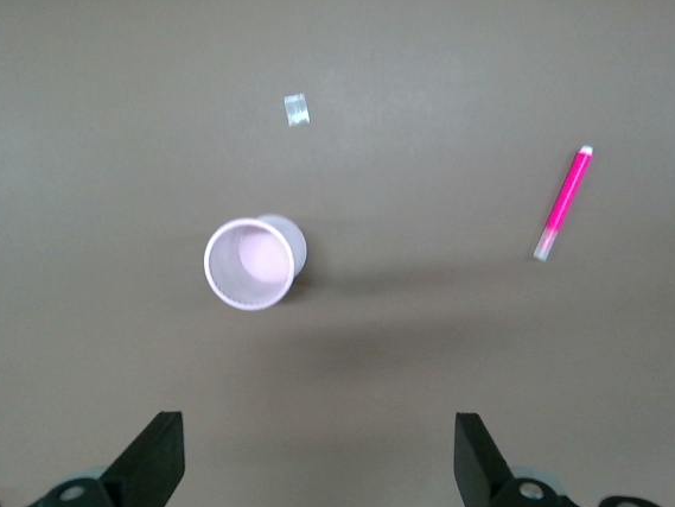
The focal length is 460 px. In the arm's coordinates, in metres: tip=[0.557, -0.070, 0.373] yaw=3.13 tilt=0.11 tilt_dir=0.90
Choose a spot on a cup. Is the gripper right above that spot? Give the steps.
Cup: at (255, 255)
Where the gripper would land: (363, 246)
Gap right in the picture ~ -0.121 m
Gap up in the picture ~ -0.006 m
Picture right, in the arm's axes = (cos(yaw), sin(yaw)) = (cos(3.13), sin(3.13)) = (-1.000, 0.012)
Picture up, in the arm's axes = (-sin(yaw), cos(yaw)) = (-0.012, -1.000)
Move = gap right * picture right + gap up * picture up = -0.121 * (-1.000, 0.012) + (-0.006) * (-0.012, -1.000) = (0.121, 0.005) m
Target = tip + move = (0.557, -0.070) + (0.121, 0.005) = (0.678, -0.065) m
Distance to move = sqrt(0.121**2 + 0.005**2) = 0.121 m
Lined up (within 0.02 m)? 0.121 >= 0.02, so no
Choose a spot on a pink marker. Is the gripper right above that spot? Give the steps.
Pink marker: at (581, 160)
Where the gripper would land: (363, 246)
Gap right in the picture ~ 0.236 m
Gap up in the picture ~ 0.090 m
Picture right, in the arm's axes = (cos(yaw), sin(yaw)) = (cos(3.13), sin(3.13)) = (-1.000, 0.012)
Picture up, in the arm's axes = (-sin(yaw), cos(yaw)) = (-0.012, -1.000)
Move = gap right * picture right + gap up * picture up = 0.236 * (-1.000, 0.012) + 0.090 * (-0.012, -1.000) = (-0.237, -0.087) m
Target = tip + move = (0.557, -0.070) + (-0.237, -0.087) = (0.320, -0.157) m
Distance to move = sqrt((-0.237)**2 + (-0.087)**2) = 0.252 m
Lined up (within 0.02 m)? 0.252 >= 0.02, so no
